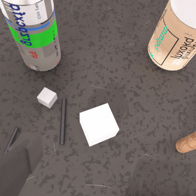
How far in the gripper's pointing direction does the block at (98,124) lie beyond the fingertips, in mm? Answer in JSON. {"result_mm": 128}
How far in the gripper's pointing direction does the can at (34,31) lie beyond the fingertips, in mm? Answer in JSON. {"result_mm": 135}
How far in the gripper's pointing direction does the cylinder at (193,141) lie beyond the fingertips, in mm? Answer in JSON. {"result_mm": 121}
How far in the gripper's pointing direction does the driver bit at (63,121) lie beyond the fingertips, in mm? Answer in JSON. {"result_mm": 151}
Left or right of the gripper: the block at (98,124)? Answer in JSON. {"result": "left"}
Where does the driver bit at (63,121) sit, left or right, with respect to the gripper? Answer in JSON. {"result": "left"}
